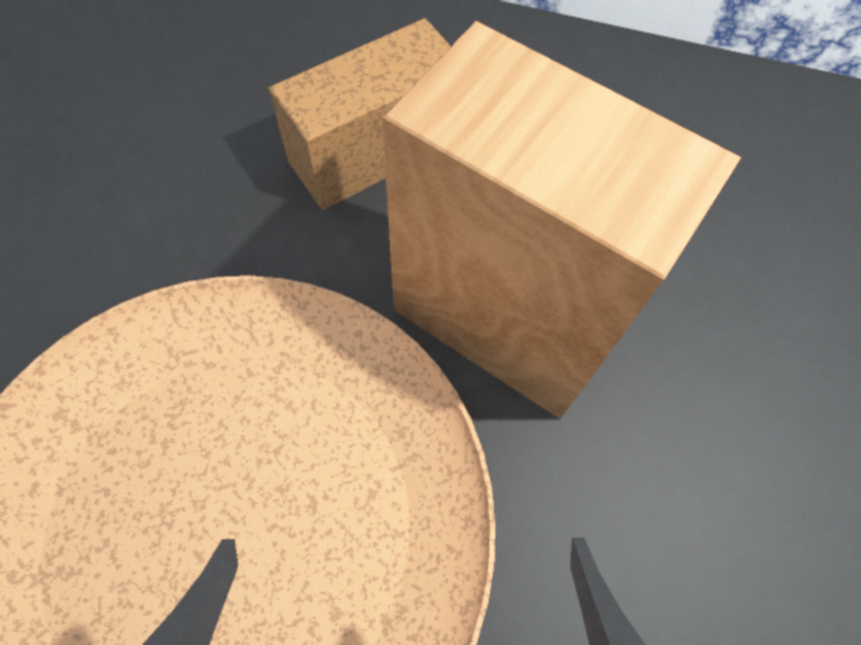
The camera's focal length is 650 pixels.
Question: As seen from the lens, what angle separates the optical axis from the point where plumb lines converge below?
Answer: ~25°.

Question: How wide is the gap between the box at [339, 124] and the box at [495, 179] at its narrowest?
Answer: ~5.1 cm.

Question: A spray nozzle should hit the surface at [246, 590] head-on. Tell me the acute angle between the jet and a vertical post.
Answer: ~0°.

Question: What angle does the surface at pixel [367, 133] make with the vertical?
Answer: ~0°.

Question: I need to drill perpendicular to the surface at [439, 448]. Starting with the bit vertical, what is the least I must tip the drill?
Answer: ~29°.

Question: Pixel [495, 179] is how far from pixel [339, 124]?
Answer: ~13.3 cm.

